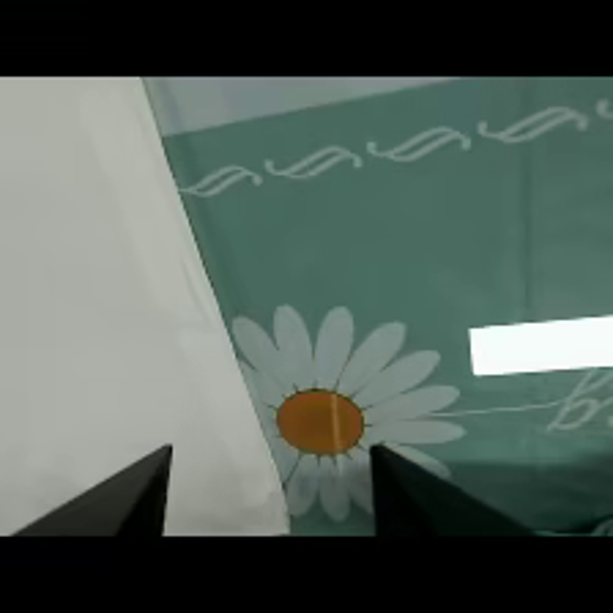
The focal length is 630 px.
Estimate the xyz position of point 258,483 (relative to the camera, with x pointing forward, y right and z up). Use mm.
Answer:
(328, -4, -75)

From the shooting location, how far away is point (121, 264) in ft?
0.88

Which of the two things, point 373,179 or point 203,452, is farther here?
point 203,452

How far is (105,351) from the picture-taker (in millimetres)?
295

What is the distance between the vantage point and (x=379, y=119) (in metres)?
0.22

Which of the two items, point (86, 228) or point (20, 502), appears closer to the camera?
point (86, 228)

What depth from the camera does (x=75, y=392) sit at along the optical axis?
1.024 feet

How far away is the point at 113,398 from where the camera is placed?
0.31 meters

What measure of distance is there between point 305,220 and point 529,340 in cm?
10.9

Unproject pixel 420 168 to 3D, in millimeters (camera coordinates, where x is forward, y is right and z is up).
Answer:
(232, 57, 64)

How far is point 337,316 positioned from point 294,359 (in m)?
0.03

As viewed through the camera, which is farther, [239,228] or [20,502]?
[20,502]

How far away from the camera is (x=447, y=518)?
14.1 cm

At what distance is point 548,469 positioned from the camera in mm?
299

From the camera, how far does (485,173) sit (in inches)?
9.07

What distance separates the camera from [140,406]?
311 mm

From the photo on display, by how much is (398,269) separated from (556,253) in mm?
60

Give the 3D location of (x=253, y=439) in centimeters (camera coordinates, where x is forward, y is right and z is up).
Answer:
(31.2, -0.6, -4.9)

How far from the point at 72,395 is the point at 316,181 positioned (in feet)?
0.54

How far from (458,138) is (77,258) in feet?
0.53

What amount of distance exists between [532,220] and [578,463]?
12.8cm
